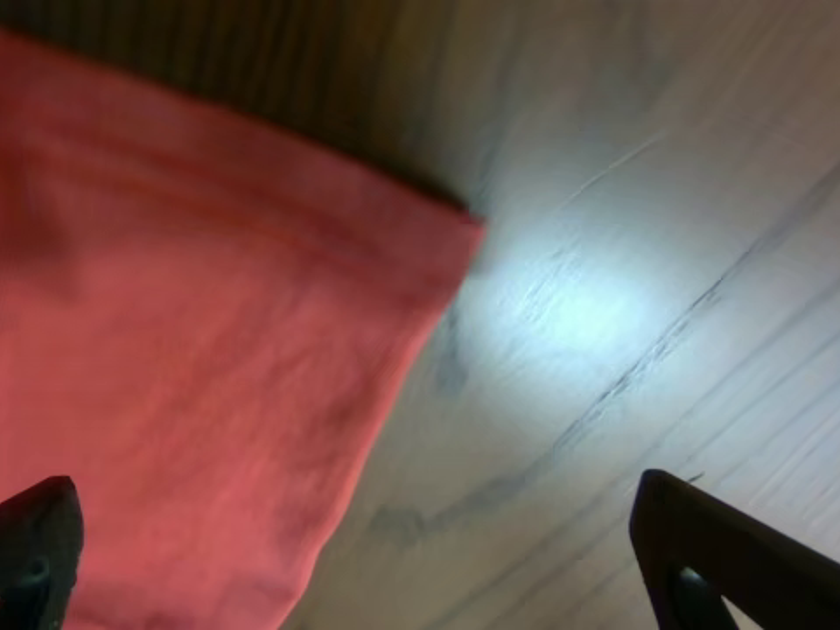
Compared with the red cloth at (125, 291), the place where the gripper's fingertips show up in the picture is lower.
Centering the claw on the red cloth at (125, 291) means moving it 49 millimetres left and 24 millimetres up.
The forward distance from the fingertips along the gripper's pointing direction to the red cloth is 41 millimetres.
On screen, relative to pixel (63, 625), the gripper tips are higher.
